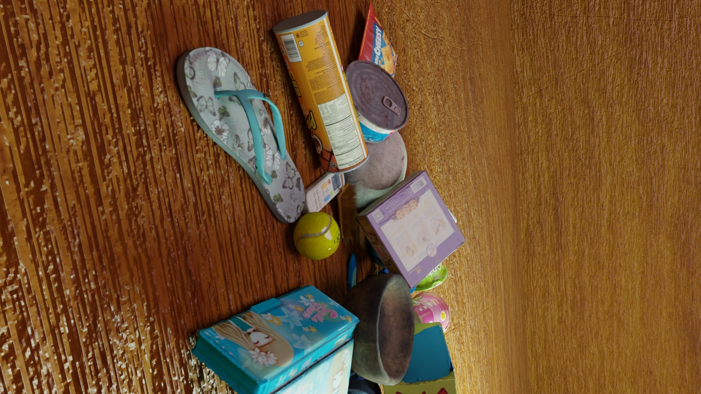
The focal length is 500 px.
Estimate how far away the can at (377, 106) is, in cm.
80.9
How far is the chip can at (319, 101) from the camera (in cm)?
70.7
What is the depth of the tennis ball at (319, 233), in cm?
69.2
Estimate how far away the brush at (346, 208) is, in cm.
80.4
